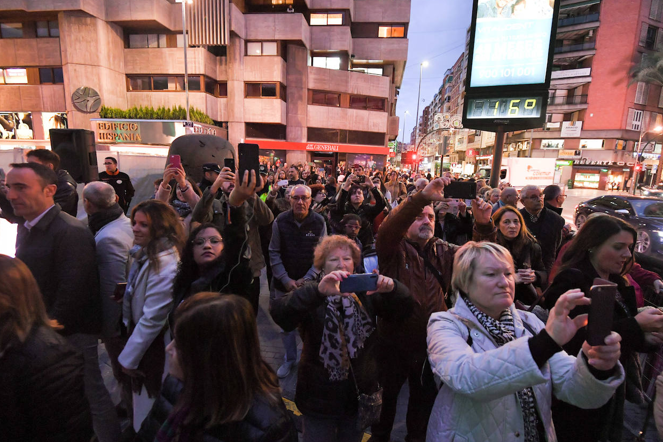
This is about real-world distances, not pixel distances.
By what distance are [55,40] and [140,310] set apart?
3270 cm

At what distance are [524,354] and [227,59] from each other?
32.0 m

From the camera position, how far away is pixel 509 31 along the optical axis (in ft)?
31.3

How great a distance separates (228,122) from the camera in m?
29.4

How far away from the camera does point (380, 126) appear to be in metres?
31.8

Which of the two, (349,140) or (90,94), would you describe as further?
(349,140)

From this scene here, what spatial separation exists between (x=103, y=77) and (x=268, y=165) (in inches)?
543

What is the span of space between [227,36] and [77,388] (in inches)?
1188

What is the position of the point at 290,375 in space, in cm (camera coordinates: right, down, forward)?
(-48, 185, 401)

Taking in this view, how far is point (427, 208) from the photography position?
9.91 feet

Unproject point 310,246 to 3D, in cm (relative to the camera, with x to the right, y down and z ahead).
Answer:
(-27, 33, 432)

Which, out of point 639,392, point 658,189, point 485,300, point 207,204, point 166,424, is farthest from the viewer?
point 658,189

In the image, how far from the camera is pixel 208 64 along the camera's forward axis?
90.7ft

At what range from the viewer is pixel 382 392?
2568mm

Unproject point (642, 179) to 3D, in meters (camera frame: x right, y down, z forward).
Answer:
(37.70, -5.02, 40.06)

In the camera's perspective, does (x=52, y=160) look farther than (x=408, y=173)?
No

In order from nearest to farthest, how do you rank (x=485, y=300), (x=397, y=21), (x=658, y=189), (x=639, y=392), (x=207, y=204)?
1. (x=485, y=300)
2. (x=639, y=392)
3. (x=207, y=204)
4. (x=658, y=189)
5. (x=397, y=21)

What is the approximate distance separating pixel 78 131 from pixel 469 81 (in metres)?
10.00

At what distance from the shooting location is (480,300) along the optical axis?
1745 mm

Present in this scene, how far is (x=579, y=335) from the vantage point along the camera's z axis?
82.3 inches

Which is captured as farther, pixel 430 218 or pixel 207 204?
pixel 207 204

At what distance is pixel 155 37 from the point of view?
89.8ft

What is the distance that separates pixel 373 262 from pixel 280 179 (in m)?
8.30
